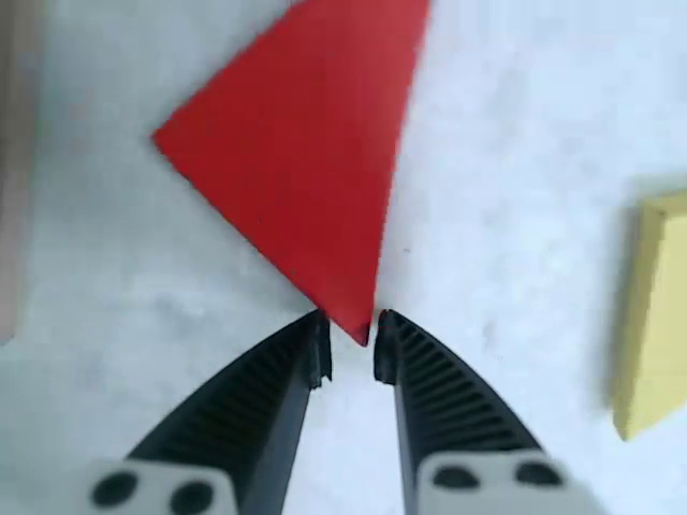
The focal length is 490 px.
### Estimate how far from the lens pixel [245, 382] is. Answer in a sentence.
From the viewpoint of this photo, pixel [245, 382] is 0.101 m away.

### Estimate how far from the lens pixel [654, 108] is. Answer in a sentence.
From the viewpoint of this photo, pixel [654, 108] is 0.104 m away.

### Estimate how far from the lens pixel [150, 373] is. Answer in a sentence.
From the viewpoint of this photo, pixel [150, 373] is 0.150 m away.

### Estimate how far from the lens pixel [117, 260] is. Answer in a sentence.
From the viewpoint of this photo, pixel [117, 260] is 0.131 m away.

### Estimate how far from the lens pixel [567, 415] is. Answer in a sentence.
From the viewpoint of this photo, pixel [567, 415] is 0.147 m away.

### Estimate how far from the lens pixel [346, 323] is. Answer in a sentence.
From the viewpoint of this photo, pixel [346, 323] is 0.129 m away.

